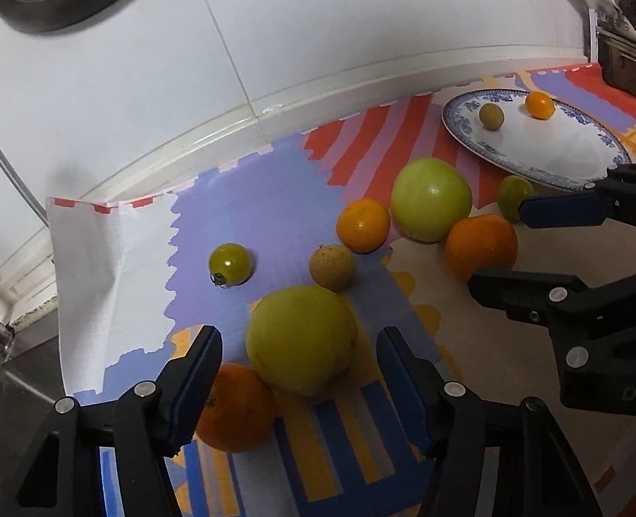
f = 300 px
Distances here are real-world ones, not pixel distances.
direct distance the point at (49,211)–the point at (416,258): 11.9 inches
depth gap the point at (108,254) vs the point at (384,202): 1.4 inches
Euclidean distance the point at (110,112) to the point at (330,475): 13.9 inches
